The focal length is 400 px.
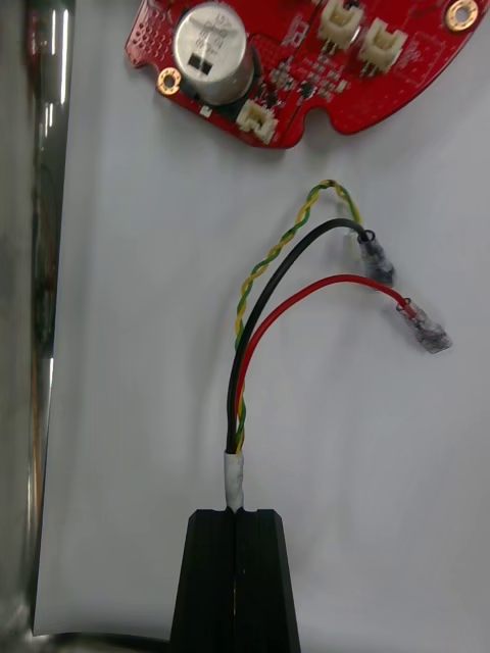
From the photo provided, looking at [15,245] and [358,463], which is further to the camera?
[358,463]

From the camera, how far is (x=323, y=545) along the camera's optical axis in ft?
0.499

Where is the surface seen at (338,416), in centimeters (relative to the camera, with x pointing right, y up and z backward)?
(3.4, -3.0, -13.5)

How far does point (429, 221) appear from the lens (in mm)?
116

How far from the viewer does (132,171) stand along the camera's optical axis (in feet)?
0.374

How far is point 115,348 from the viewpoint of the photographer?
13.0 centimetres

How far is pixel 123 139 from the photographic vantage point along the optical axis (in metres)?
0.112

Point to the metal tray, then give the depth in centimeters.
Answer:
(41,307), 12.3 centimeters

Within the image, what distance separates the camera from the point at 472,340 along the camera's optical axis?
4.99 inches

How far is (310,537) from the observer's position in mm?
151

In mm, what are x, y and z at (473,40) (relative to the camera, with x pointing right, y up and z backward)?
(61, 74, -103)

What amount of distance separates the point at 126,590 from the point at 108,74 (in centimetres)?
18.2

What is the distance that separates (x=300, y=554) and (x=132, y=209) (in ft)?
0.455

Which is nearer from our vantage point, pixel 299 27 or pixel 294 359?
pixel 299 27

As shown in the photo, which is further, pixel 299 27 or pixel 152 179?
pixel 152 179

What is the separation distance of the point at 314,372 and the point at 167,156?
7.9cm

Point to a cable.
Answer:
(256, 308)

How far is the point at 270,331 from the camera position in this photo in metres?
0.127

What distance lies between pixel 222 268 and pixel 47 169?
0.056 m
